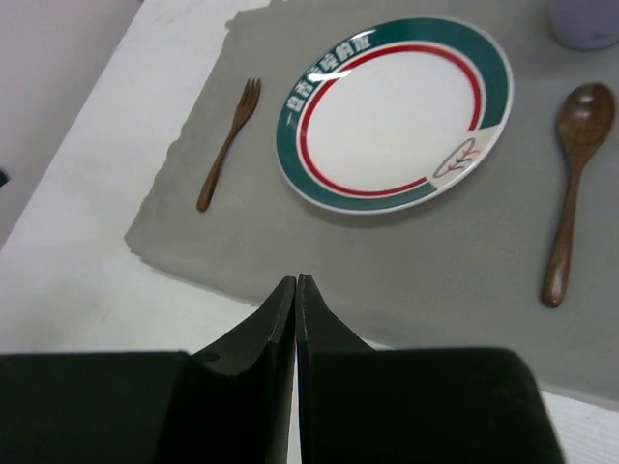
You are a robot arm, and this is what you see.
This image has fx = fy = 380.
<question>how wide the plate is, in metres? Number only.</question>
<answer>0.198</answer>
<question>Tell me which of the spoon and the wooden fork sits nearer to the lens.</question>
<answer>spoon</answer>
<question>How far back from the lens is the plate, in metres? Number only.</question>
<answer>0.334</answer>
